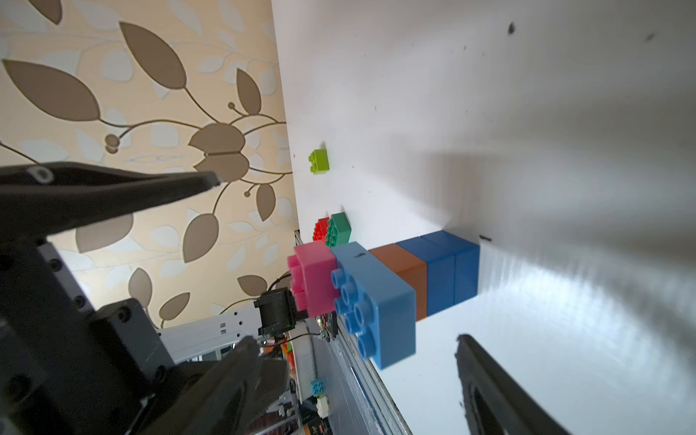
Input: Which edge of the image, right or left, is the green brick at (317,157) closer to than the gripper is?
Output: Left
Input: To place a caption next to the green brick at (317,157) outside the gap between the green brick at (317,157) and the gripper, should it sit to the left or right of the green brick at (317,157)?
Output: Left
Input: Would the pink brick at (313,261) need a longer hook than the green brick at (317,157) to pull it in to the camera?
Output: No
Input: Would a stick that only spans the distance from the camera to the pink brick at (313,261) be long enough to touch the green brick at (317,157) from the camera?
Output: No
